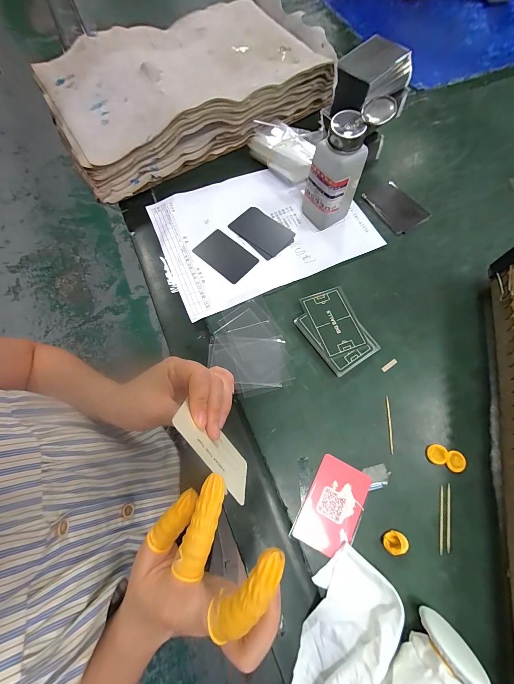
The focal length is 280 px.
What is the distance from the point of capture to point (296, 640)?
26.1cm

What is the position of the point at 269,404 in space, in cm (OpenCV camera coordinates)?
(1.5, 7.2, 31.8)

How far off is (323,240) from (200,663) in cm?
118.3

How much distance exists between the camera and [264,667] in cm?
79.8

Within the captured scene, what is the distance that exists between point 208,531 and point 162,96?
515mm

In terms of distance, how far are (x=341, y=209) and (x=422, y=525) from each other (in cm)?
38.3

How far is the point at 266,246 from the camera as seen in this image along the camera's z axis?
0.393 meters

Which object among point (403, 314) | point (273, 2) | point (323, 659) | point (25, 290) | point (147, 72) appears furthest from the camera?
point (25, 290)

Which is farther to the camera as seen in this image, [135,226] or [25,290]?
[25,290]

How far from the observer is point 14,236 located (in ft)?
4.433

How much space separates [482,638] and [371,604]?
10.0 cm

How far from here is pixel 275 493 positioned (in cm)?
29.5

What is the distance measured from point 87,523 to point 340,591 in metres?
0.242

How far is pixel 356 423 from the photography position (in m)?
0.313

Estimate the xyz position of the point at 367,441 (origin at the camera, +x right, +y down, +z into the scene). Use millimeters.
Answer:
(123, 111, 307)

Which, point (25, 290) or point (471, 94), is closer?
point (471, 94)

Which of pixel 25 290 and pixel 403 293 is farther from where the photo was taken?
pixel 25 290

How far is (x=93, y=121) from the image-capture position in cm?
39.2

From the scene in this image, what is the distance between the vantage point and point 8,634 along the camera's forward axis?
0.175m

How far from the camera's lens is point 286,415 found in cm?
31.4

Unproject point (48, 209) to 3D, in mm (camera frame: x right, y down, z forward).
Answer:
(-1067, -680, 1407)

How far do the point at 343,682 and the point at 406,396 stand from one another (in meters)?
0.263

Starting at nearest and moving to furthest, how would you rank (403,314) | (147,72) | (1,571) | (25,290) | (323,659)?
(1,571), (323,659), (403,314), (147,72), (25,290)
